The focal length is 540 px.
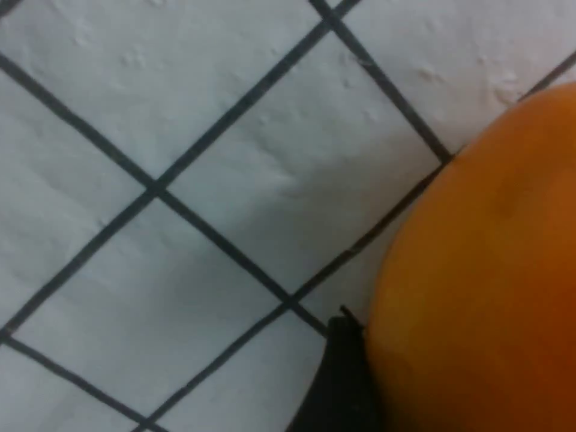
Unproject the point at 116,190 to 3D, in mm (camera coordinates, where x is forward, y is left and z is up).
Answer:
(113, 35, 5)

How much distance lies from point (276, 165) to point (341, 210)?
0.018 meters

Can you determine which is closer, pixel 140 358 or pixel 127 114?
pixel 127 114

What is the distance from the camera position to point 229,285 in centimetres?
12.5

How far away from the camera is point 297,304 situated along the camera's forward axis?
12.9 cm

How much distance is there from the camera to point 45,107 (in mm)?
104

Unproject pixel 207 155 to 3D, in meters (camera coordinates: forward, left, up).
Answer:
(0.112, 0.017, 0.012)

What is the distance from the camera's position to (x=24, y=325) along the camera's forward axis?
4.82 inches

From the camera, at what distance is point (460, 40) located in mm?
106

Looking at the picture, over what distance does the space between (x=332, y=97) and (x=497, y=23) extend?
35 millimetres

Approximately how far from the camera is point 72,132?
107 mm

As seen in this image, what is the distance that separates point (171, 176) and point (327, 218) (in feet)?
0.115

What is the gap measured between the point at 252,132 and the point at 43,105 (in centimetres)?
4.0

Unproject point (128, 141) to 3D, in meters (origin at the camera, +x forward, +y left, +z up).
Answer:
(0.109, 0.032, 0.015)

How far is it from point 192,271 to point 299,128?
40mm

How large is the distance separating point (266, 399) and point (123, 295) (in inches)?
1.81

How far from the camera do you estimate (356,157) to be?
0.116 meters

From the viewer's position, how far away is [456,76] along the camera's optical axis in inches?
4.31

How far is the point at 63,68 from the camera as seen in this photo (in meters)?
0.102

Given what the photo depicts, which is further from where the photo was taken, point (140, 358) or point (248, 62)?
point (140, 358)
